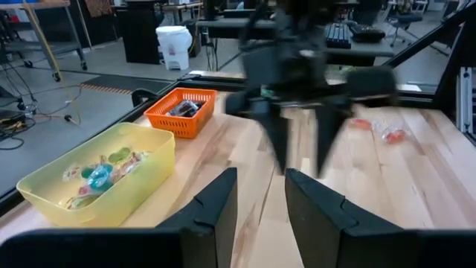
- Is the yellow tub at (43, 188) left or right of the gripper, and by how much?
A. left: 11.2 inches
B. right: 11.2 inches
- A
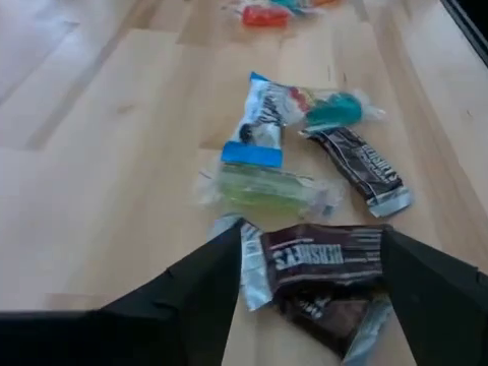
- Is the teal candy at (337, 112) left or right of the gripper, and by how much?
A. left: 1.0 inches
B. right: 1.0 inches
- B
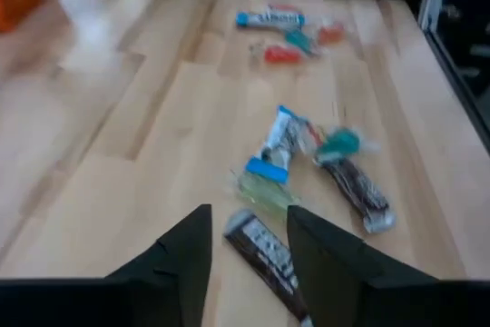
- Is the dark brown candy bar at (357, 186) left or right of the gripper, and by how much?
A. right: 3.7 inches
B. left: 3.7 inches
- A
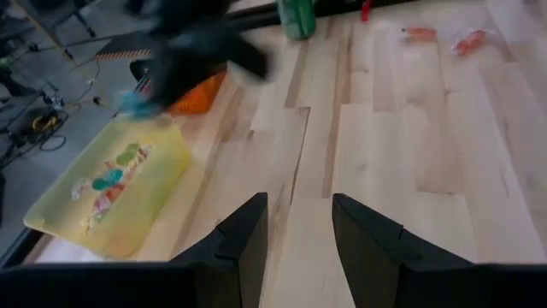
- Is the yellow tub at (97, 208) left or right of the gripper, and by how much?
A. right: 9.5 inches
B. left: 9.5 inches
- B
